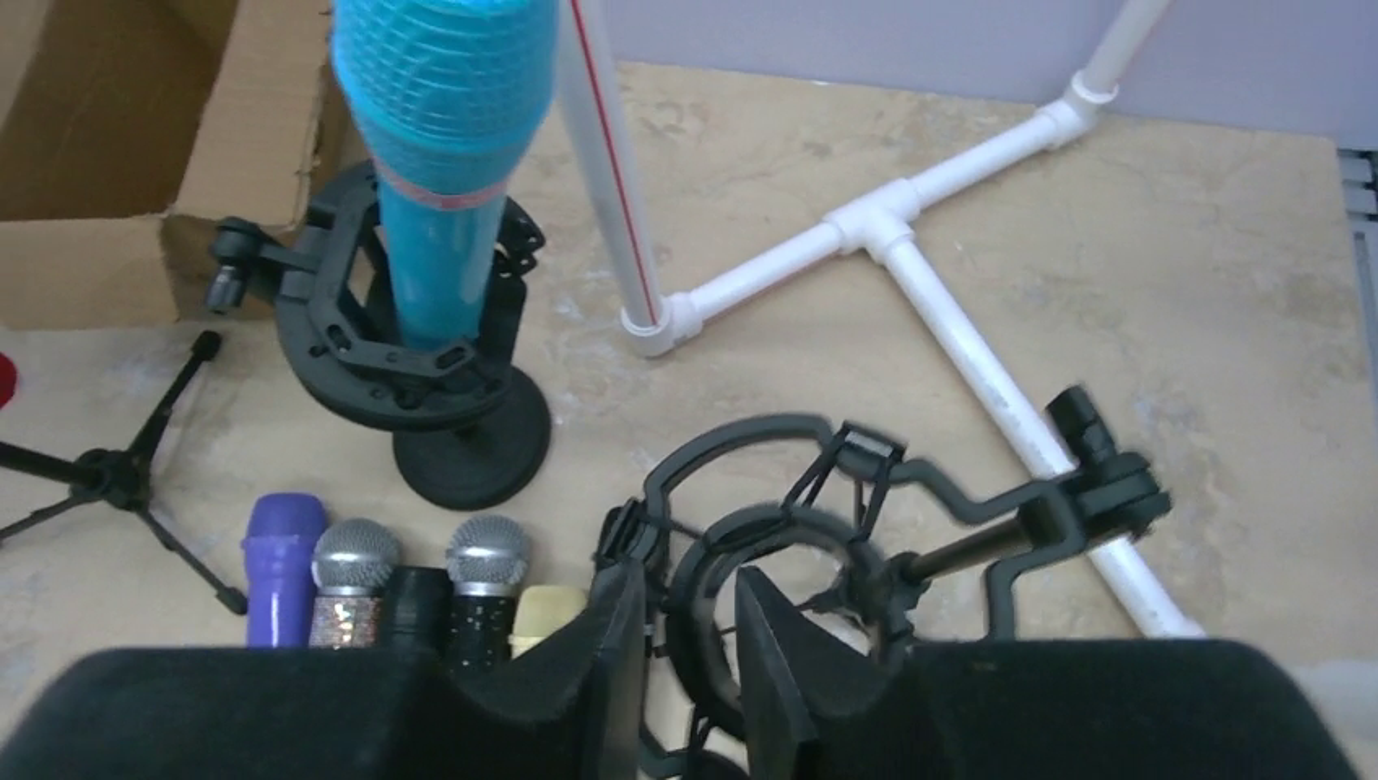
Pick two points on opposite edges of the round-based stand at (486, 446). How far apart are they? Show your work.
Actual size ≈ 10.6 cm
Opposite edges: (411, 488), (550, 411)
Size in the image = √((550 - 411)² + (488 - 411)²) = 159 px
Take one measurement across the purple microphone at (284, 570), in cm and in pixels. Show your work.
Actual size ≈ 4.0 cm
Opposite edges: (245, 564), (311, 575)
Size in the image = √((311 - 245)² + (575 - 564)²) = 67 px
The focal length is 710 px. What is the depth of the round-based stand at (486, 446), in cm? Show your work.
Distance from the camera = focal length × actual size / size in the image = 710 × 10.6 / 159 = 47.3 cm
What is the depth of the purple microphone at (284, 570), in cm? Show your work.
Distance from the camera = focal length × actual size / size in the image = 710 × 4.0 / 67 = 42.4 cm
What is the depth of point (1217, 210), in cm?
53.1
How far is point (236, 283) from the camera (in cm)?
24.5
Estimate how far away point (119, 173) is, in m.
0.521
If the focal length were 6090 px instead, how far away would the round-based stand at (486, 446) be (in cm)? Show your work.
Distance from the camera = focal length × actual size / size in the image = 6090 × 10.6 / 159 = 406.0 cm
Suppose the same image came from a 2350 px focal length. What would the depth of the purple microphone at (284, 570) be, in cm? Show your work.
Distance from the camera = focal length × actual size / size in the image = 2350 × 4.0 / 67 = 140.3 cm
